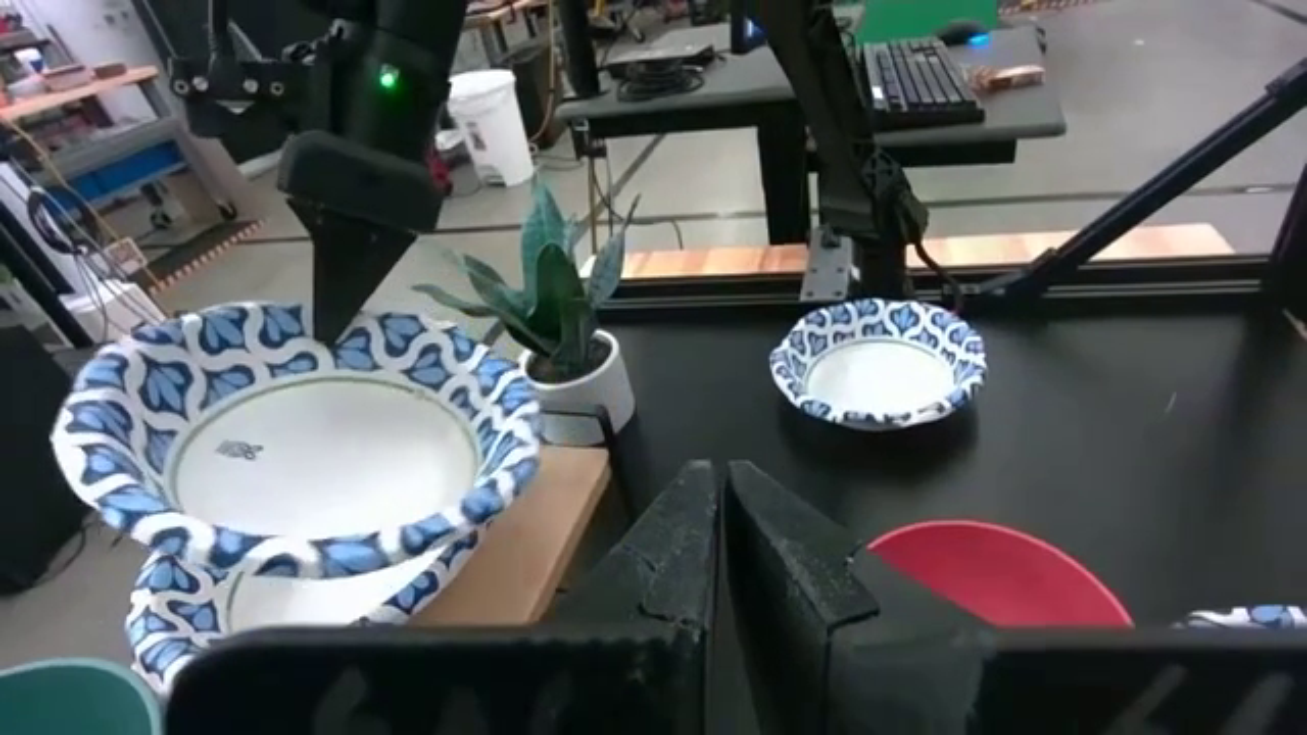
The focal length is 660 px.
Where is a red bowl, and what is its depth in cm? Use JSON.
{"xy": [1009, 578], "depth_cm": 39.4}
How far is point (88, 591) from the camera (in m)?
1.875
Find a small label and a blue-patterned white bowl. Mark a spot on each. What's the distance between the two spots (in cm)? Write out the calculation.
Small label: pixel (237, 450), depth ≈ 32.7 cm
Blue-patterned white bowl: pixel (879, 360), depth ≈ 64.1 cm
Gap in the image plane ≈ 42.6 cm
Depth gap = 64.1 - 32.7 = 31.4 cm
Total distance = √(gap in the image plane² + depth gap²) = √(42.6² + 31.4²) = 52.9 cm
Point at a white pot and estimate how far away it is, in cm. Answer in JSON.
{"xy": [601, 388], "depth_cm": 61.0}
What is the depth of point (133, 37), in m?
4.529
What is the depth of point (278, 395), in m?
0.350
